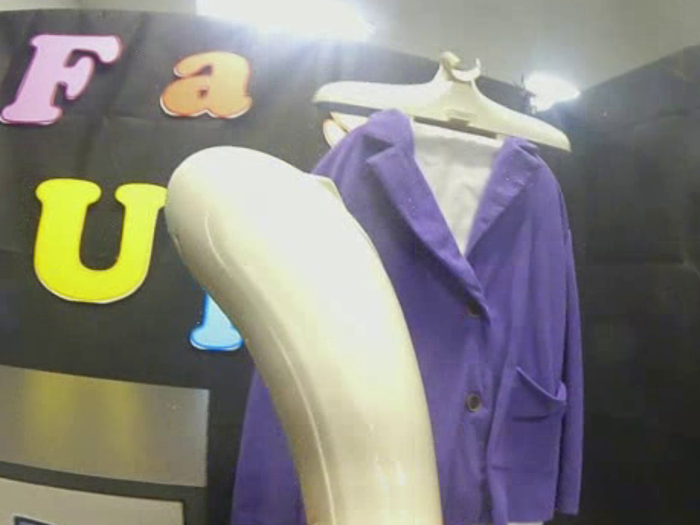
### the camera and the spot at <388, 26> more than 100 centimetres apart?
Yes.

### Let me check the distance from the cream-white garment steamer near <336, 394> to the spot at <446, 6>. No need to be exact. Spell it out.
Three hundred forty-three centimetres.

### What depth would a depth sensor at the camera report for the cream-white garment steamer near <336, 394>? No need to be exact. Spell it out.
Ten centimetres.

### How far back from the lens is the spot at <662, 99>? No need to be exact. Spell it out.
Seventy centimetres.

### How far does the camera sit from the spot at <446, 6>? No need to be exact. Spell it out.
Two hundred eighty-four centimetres.

